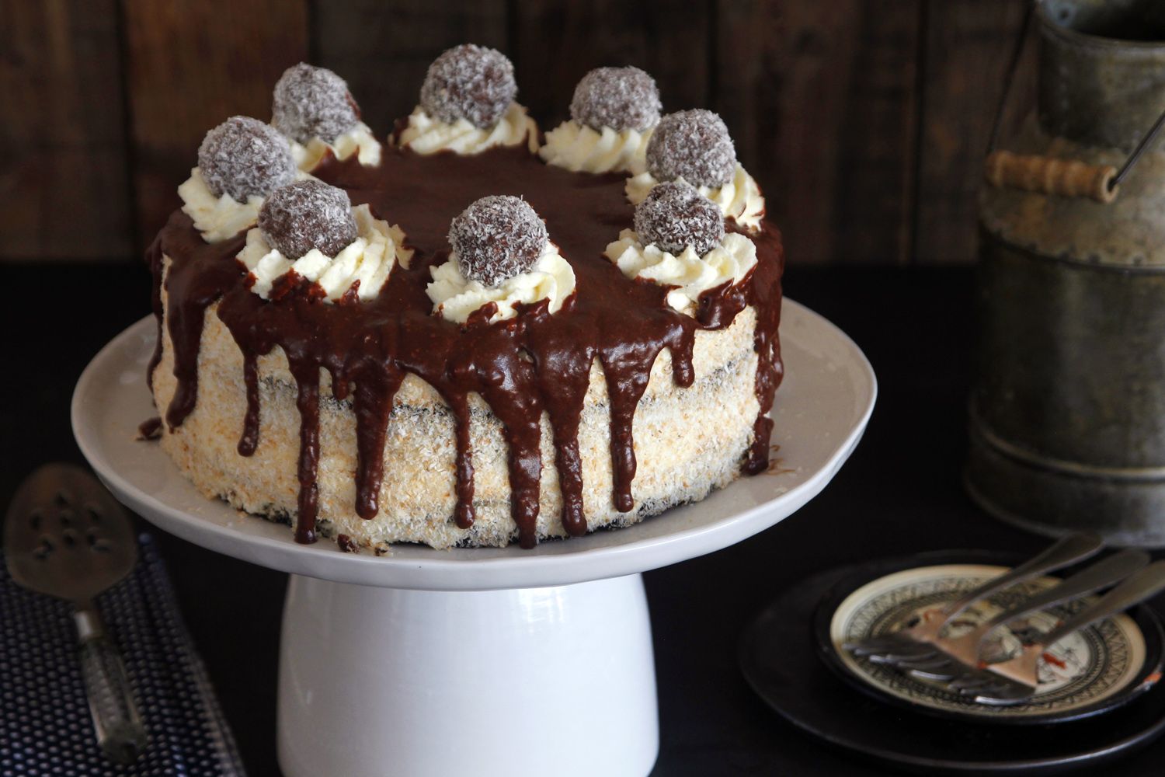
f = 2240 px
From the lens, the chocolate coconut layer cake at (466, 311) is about 0.73 meters away.
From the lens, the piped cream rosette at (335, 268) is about 0.74 meters away.
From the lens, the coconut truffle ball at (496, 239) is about 0.72 meters away.
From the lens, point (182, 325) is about 0.77 meters away.
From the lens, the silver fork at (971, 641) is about 0.89 meters away.
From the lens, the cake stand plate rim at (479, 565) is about 0.72 meters away.
